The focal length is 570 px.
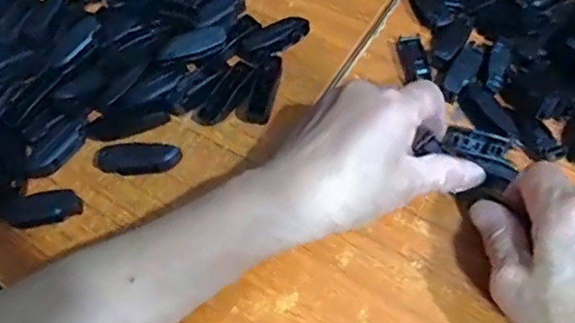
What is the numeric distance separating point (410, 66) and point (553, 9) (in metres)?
0.123

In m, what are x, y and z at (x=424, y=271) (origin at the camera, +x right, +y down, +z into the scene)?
(0.083, 0.067, 0.351)

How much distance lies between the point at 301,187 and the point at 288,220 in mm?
19

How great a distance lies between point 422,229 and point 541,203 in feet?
0.282

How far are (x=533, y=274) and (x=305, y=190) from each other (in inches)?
4.70

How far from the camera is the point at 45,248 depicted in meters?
0.371

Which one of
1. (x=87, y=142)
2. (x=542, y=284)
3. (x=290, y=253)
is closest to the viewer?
(x=542, y=284)

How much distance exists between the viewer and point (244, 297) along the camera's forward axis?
34.8cm

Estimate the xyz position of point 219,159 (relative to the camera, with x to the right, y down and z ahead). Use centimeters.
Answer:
(-4.8, -0.1, 39.5)

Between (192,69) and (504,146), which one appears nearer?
(504,146)

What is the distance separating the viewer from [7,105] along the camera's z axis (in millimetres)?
411

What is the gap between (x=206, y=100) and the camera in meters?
0.413

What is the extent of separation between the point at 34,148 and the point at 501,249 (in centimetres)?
31.3

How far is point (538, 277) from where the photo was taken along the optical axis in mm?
279

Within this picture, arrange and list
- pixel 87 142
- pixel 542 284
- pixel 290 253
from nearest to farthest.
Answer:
pixel 542 284 < pixel 290 253 < pixel 87 142

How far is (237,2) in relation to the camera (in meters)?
0.461

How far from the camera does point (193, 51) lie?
429mm

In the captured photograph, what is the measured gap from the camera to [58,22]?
0.458 metres

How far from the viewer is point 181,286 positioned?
12.03 inches

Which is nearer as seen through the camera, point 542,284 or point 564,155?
point 542,284

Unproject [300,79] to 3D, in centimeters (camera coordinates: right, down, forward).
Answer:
(0.9, -6.2, 42.4)

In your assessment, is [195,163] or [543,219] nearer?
[543,219]

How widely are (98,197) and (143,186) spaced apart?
3.3cm
